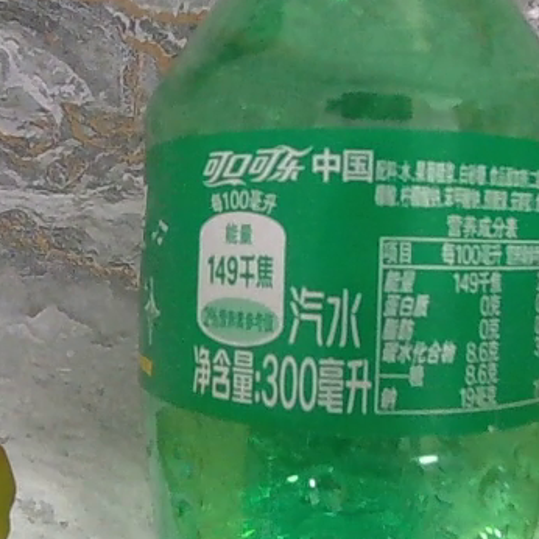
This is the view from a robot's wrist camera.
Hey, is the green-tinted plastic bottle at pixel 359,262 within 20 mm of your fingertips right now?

No

